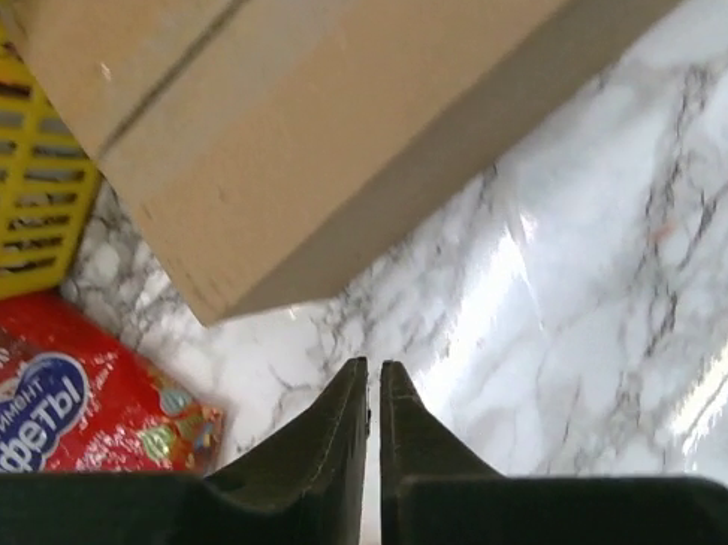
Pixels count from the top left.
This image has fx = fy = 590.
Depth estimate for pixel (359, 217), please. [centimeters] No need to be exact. About 22 centimeters
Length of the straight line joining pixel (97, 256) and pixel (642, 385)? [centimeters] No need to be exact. About 33 centimeters
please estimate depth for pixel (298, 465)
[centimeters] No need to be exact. About 8 centimeters
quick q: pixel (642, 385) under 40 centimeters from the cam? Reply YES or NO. YES
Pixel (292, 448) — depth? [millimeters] About 88 millimeters
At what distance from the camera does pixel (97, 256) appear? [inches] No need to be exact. About 15 inches
